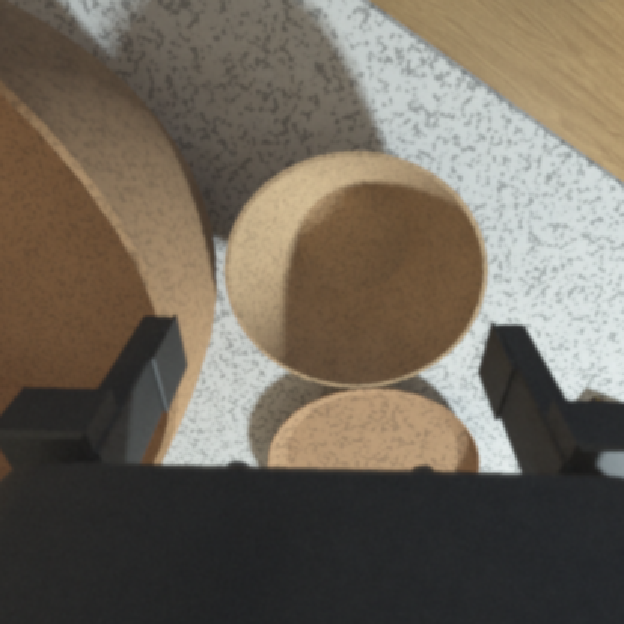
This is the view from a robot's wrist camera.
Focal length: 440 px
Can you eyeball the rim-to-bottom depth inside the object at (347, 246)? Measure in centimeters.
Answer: 5.0 centimeters
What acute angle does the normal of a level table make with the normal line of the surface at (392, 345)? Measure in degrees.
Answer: 65°
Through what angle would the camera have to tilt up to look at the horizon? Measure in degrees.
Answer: 59°
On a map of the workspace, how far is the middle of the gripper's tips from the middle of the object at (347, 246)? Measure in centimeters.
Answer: 1.1 centimeters
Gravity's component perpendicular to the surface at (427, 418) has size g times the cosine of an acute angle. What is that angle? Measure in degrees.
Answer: 1°
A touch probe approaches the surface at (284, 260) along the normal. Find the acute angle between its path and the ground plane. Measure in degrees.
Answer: 32°
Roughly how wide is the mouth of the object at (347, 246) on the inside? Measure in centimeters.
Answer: 10.7 centimeters
